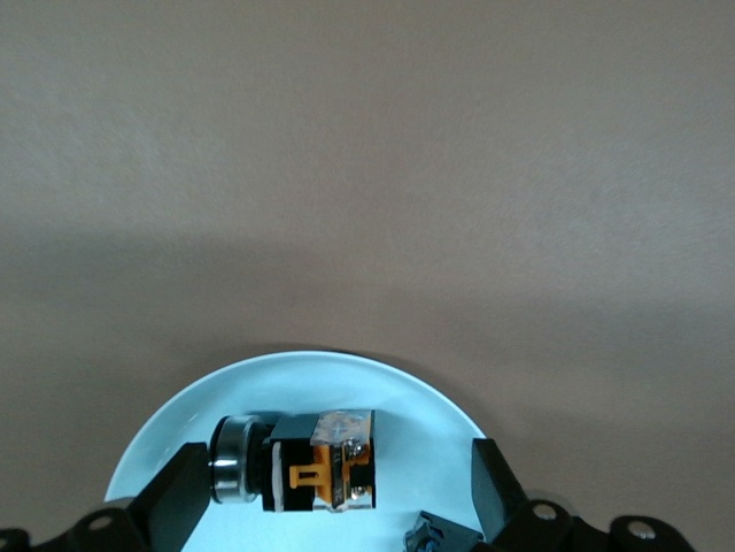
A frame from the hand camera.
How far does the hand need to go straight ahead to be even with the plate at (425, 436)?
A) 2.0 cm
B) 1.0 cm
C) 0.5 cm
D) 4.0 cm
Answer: D) 4.0 cm
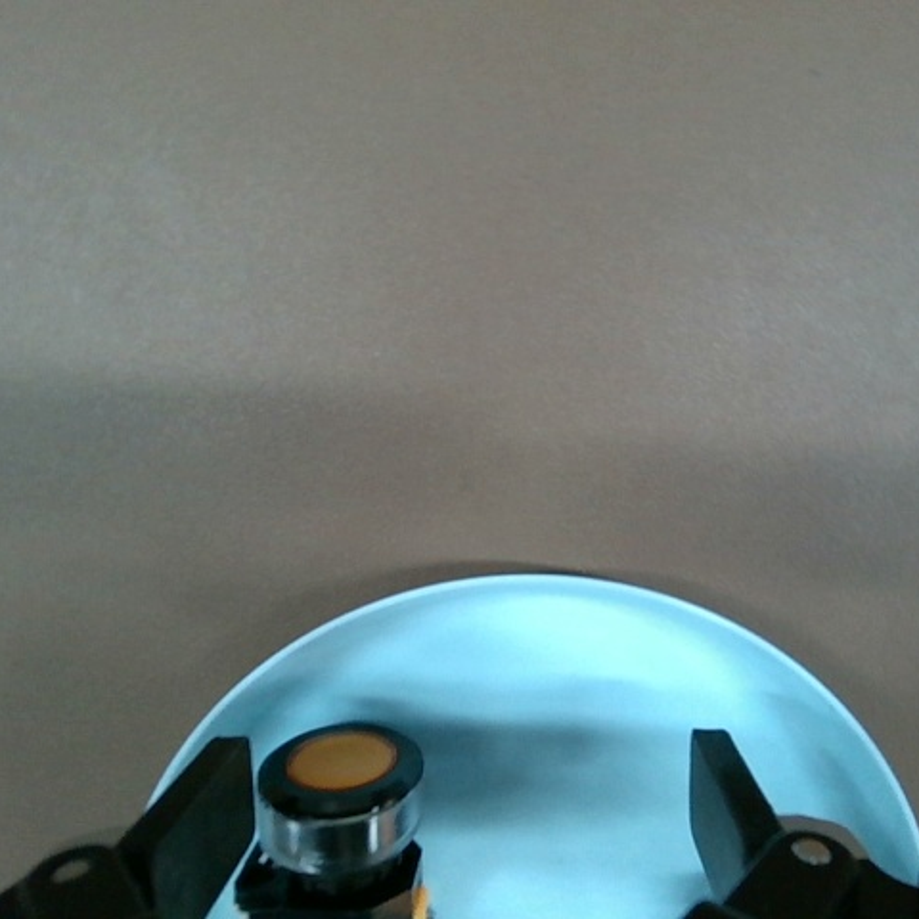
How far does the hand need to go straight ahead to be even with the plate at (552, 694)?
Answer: 1.1 cm
